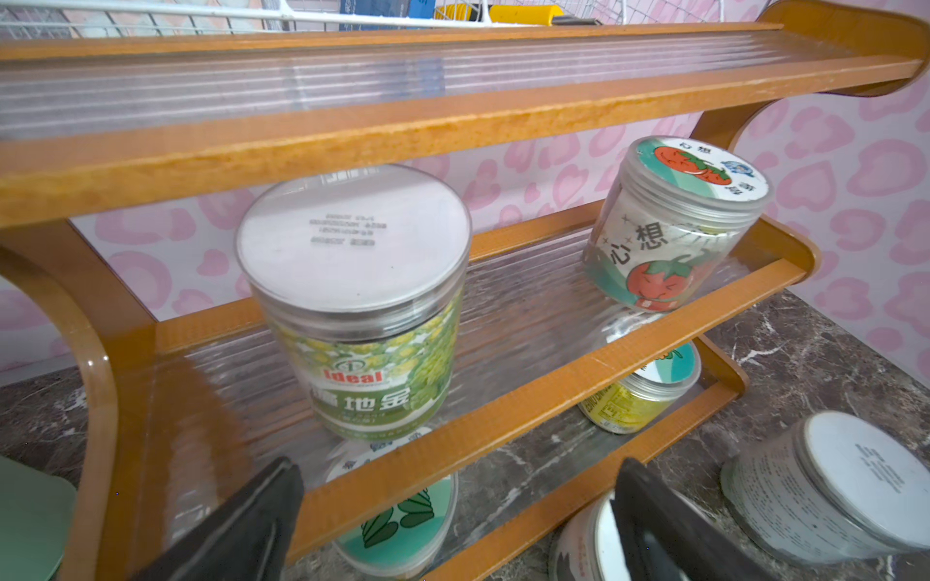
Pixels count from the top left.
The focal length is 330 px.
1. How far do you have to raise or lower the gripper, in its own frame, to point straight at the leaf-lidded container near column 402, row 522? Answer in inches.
down by 4.3in
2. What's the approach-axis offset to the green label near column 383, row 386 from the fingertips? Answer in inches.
1.3in
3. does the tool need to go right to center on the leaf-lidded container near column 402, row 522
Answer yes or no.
no
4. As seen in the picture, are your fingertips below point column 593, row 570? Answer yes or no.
no
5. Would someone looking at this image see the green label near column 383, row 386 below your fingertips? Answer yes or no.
no
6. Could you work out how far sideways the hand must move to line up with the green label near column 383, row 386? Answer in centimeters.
left by 2.7cm
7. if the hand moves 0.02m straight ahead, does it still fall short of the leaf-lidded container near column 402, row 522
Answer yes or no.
yes
